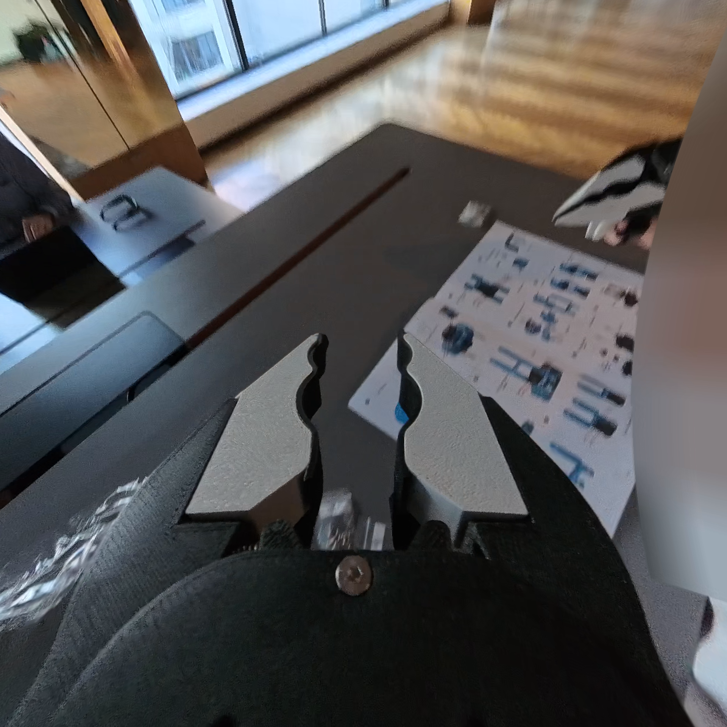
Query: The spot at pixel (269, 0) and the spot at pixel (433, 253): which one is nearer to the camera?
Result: The spot at pixel (433, 253)
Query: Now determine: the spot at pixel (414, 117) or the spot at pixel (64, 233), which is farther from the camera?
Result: The spot at pixel (414, 117)
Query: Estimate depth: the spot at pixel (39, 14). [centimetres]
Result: 161.8cm
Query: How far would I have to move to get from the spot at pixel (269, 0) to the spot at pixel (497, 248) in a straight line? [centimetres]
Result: 433.9cm
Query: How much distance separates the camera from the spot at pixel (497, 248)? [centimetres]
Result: 48.9cm
